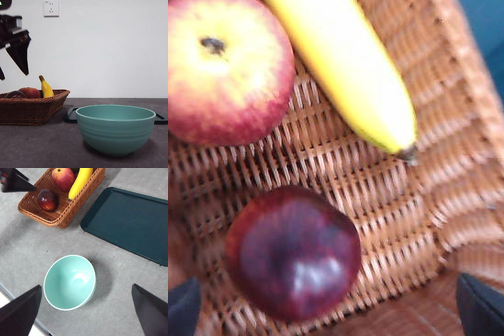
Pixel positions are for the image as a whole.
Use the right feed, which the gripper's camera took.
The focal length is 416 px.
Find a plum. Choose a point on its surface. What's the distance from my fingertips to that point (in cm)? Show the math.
Where the fingertips would meet: at (333, 288), depth ≈ 12.3 cm
Plum: at (293, 252), depth ≈ 17.1 cm
Ahead = object depth − fingertip depth = 17.1 − 12.3 = 4.8 cm
Right of the fingertips ≈ -1.6 cm
Down from the fingertips ≈ -0.3 cm
Straight-line distance = √(ahead² + right² + down²) = √(4.8² + (-1.6)² + (-0.3)²) = 5.1 cm
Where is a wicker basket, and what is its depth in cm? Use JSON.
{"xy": [461, 224], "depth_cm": 22.7}
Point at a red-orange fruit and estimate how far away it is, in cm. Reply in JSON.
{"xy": [214, 64], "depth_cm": 17.1}
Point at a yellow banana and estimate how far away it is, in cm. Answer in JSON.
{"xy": [337, 50], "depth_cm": 20.9}
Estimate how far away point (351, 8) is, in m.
0.215
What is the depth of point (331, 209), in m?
0.182
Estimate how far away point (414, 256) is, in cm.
24.1
